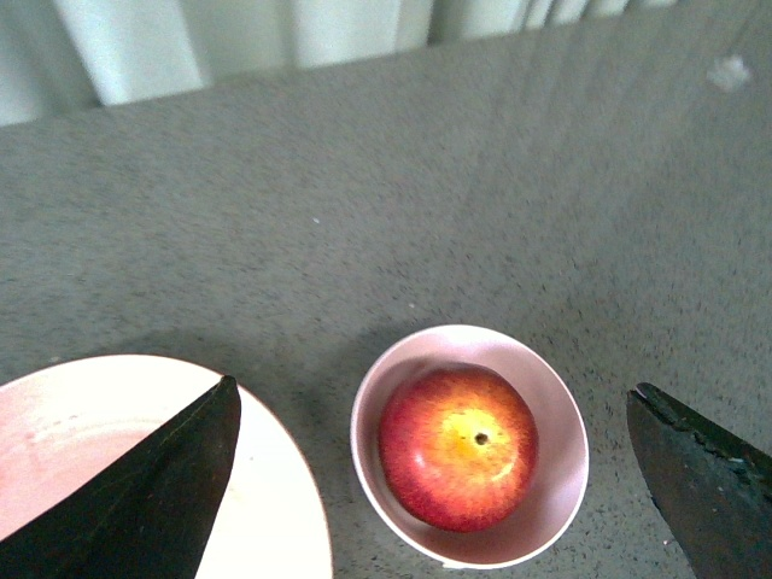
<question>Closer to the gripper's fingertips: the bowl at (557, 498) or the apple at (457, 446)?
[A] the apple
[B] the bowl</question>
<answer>[A]</answer>
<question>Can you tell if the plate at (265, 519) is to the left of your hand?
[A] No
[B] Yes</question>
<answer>[B]</answer>
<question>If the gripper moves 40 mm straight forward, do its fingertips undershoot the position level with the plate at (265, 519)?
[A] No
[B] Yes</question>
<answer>[B]</answer>
